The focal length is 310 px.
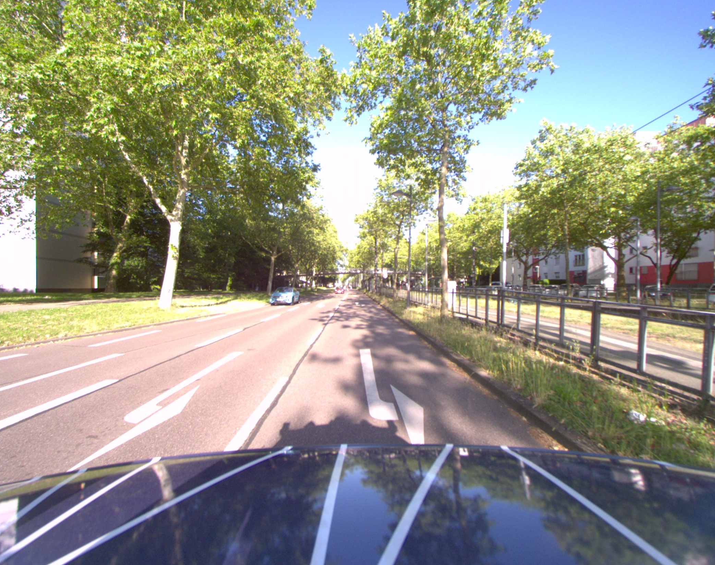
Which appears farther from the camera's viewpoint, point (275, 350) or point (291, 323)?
point (291, 323)

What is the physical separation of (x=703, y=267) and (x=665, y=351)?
151 ft

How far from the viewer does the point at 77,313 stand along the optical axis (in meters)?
12.4

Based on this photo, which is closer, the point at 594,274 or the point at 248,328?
the point at 248,328

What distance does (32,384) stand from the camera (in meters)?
5.43

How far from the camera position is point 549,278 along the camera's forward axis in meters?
57.7

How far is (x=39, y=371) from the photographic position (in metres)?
6.22

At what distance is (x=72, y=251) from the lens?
104 ft

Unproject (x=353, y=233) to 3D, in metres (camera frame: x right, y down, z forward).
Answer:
(-0.55, -5.40, 35.28)

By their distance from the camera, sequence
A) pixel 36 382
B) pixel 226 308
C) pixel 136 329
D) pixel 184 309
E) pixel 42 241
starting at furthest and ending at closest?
pixel 42 241, pixel 226 308, pixel 184 309, pixel 136 329, pixel 36 382

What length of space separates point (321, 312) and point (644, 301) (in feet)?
54.7

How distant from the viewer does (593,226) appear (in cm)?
3118

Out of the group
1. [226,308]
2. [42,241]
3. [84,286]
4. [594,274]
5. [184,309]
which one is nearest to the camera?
[184,309]

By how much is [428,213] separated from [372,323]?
10464mm

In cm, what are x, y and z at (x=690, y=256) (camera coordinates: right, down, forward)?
(4014, -303, 3978)

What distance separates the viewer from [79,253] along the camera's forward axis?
32573 mm

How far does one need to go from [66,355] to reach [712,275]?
56.4m

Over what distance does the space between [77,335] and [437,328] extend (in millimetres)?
11543

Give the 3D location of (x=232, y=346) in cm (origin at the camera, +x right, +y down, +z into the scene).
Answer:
(-359, 184, 874)

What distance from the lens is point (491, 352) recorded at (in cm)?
570

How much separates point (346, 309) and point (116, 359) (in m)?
14.0

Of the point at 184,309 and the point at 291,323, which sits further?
the point at 184,309

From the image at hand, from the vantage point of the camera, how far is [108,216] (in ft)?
79.3
